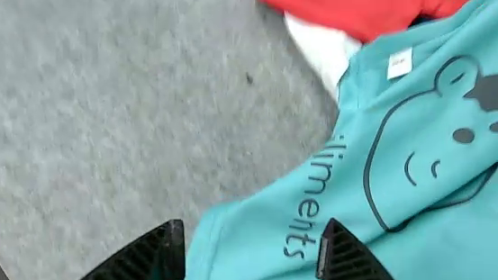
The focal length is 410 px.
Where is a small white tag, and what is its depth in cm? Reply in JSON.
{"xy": [401, 60], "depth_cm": 26.3}
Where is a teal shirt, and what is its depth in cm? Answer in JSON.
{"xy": [404, 168], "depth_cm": 25.9}
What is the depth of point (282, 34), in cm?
27.5
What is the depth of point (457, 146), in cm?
25.4
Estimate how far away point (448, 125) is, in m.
0.26
